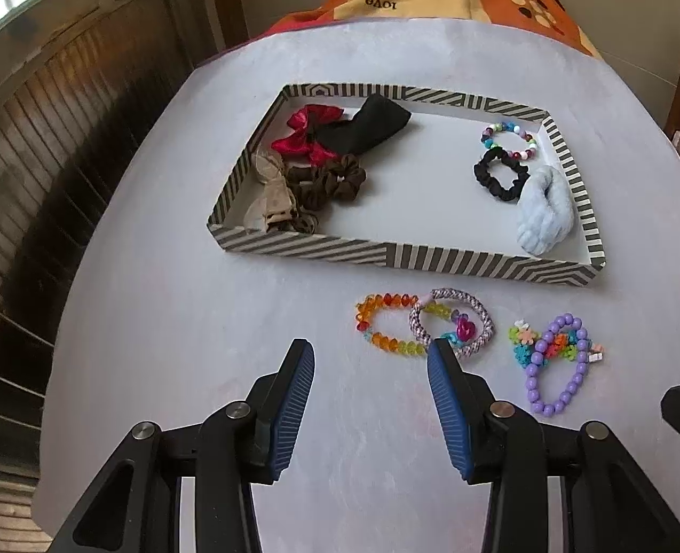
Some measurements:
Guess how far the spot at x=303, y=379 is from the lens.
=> Around 4.2 inches
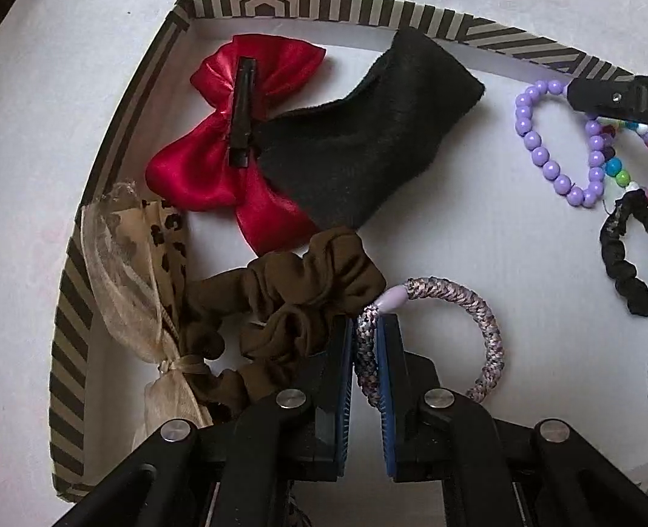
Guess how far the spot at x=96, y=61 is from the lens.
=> Around 6.7 inches
